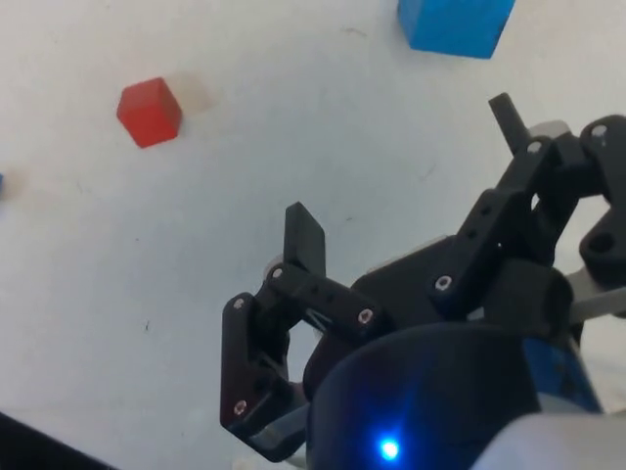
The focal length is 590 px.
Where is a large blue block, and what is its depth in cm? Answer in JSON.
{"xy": [455, 23], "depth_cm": 31.8}
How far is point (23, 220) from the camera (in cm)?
46.5
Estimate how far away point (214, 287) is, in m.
0.54
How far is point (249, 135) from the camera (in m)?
0.42
